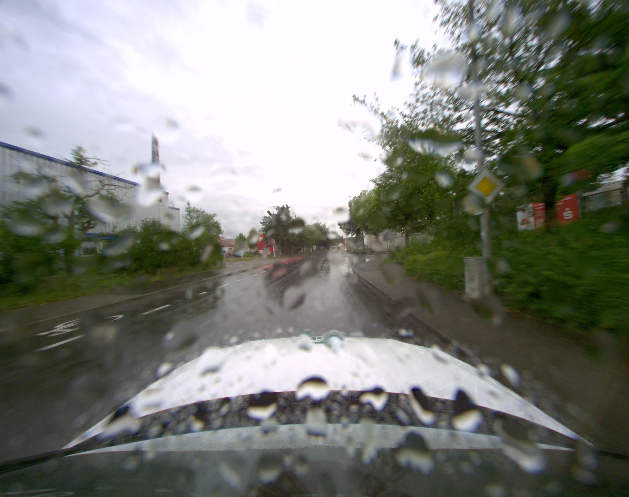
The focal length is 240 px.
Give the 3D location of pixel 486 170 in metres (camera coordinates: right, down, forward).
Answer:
(3.60, -1.63, 5.06)

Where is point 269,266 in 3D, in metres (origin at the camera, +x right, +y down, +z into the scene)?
(-4.33, 1.67, 20.67)

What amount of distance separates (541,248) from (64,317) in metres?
10.0

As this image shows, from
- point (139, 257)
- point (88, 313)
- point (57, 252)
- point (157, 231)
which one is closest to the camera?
point (88, 313)

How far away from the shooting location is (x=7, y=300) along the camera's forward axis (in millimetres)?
6522

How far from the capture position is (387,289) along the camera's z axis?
7.67 metres

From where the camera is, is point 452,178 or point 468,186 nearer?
point 468,186

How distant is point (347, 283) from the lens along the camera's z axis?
9899 mm

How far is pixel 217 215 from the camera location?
28553mm

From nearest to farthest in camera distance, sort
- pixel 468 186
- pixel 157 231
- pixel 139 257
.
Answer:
pixel 468 186 → pixel 139 257 → pixel 157 231

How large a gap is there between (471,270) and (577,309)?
2.13 meters

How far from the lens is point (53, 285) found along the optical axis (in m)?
8.13

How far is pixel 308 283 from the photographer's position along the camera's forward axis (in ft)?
33.4

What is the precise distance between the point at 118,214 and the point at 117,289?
5111mm

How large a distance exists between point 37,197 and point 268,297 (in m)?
11.7

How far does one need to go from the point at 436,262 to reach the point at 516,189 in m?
3.83

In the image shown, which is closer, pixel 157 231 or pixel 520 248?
pixel 520 248

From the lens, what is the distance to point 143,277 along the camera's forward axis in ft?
37.7

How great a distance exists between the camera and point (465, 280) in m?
6.05

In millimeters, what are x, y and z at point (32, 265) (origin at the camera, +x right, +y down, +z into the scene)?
(-8343, 536, 6858)

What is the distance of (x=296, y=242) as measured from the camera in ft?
137

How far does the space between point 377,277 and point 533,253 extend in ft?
22.2

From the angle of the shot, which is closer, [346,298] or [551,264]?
[551,264]
